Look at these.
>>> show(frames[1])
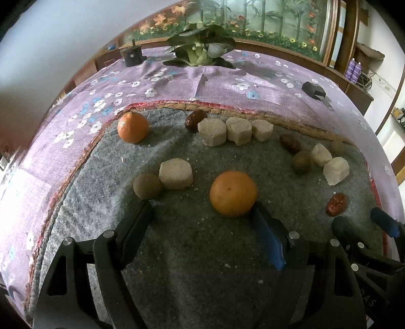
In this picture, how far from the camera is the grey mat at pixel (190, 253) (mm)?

97

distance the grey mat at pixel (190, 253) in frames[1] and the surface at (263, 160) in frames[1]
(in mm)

109

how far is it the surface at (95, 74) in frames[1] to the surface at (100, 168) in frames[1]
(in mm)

434

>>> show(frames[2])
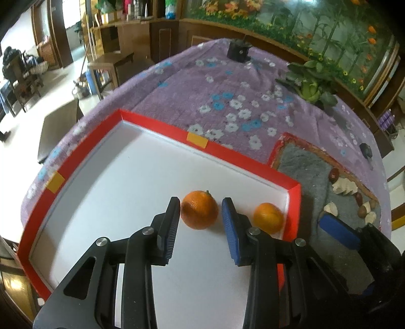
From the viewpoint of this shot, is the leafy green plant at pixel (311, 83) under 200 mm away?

No

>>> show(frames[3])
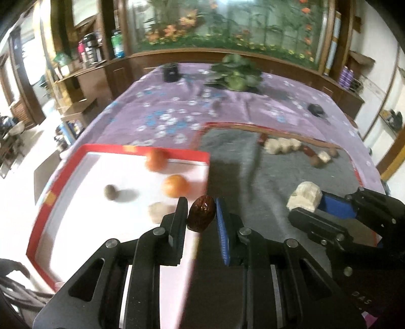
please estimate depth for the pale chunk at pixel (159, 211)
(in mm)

177

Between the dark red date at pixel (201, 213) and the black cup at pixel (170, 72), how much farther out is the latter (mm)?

349

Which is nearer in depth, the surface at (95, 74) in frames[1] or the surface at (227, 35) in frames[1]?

surface at (227, 35) in frames[1]

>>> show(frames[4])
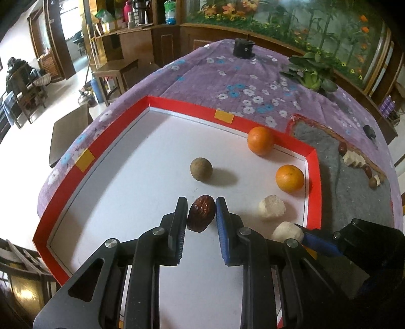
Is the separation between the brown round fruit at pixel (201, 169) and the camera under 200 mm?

Yes

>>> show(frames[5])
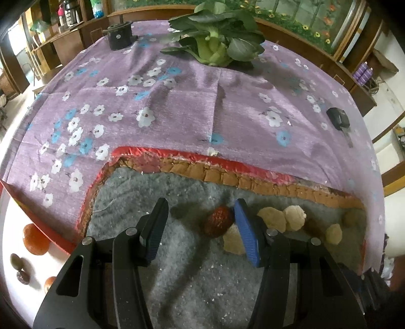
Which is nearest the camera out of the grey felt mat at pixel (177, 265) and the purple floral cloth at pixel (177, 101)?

grey felt mat

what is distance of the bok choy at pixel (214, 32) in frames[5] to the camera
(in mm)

173

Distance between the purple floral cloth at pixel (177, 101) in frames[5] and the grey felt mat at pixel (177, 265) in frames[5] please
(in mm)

181

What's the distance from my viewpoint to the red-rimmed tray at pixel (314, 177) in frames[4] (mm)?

152

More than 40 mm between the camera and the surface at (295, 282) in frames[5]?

Yes

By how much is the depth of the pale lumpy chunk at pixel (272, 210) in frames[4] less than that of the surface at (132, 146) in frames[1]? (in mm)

28

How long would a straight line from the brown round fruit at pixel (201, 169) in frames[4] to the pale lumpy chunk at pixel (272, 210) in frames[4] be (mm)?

78

